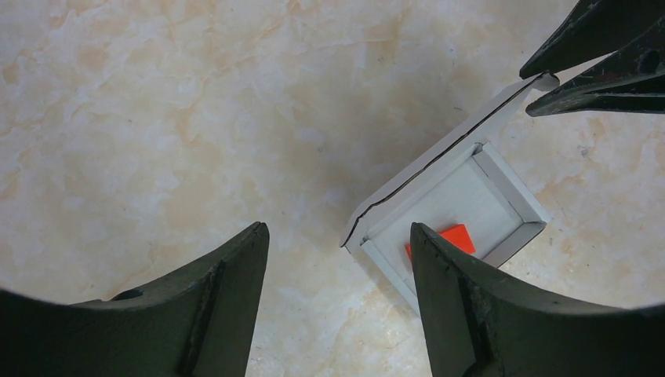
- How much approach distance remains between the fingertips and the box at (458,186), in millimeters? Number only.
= 109
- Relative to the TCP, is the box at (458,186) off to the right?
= Yes
